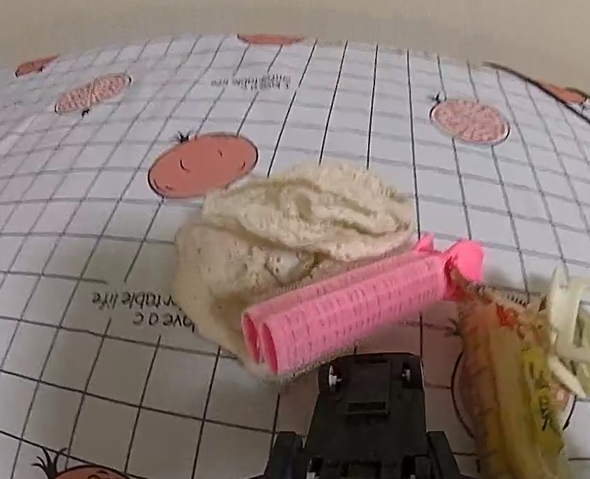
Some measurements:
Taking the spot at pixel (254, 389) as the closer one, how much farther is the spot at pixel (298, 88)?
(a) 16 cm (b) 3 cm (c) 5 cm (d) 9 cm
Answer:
(a)
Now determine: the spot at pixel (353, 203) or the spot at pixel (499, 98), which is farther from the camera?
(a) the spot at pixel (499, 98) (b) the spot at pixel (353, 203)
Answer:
(a)
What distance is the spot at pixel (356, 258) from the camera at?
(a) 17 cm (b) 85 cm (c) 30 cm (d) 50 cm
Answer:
(a)
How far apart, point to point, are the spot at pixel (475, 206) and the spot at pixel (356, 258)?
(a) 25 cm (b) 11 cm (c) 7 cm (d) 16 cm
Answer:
(b)
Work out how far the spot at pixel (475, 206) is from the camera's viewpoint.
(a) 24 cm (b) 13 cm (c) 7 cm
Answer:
(a)
